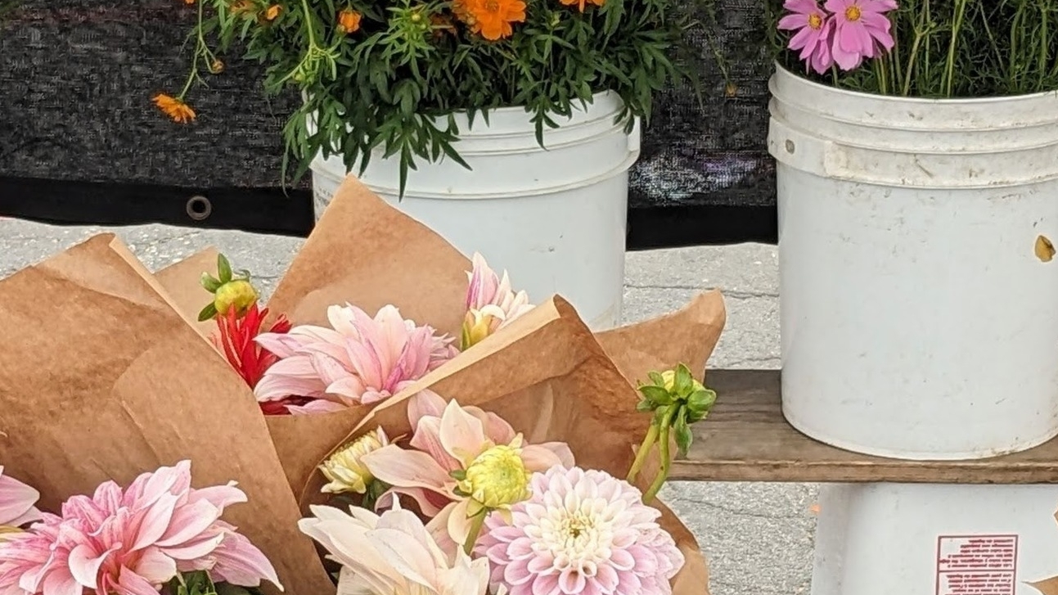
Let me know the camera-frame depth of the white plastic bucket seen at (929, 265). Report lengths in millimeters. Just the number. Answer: 3041
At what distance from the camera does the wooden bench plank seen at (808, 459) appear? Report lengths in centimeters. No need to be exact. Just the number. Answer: 312
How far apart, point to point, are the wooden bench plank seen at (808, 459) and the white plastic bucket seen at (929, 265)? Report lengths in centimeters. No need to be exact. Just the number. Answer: 24
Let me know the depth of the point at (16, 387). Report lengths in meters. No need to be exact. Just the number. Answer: 2.13
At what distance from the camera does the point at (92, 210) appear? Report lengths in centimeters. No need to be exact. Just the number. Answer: 333
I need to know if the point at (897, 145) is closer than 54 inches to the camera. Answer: no
